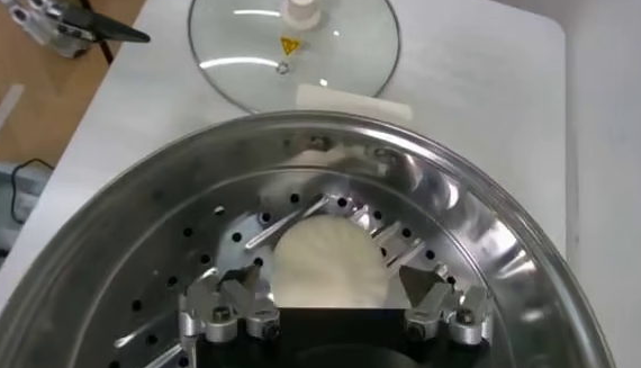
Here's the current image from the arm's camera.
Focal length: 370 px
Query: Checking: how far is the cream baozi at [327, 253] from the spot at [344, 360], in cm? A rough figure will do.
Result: 9 cm
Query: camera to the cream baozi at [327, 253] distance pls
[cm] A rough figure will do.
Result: 22 cm
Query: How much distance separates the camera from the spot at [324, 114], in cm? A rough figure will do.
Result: 22 cm
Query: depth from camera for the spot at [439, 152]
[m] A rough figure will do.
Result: 0.22 m
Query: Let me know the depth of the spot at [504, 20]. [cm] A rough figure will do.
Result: 58 cm
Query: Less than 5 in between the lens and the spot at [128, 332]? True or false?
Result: False
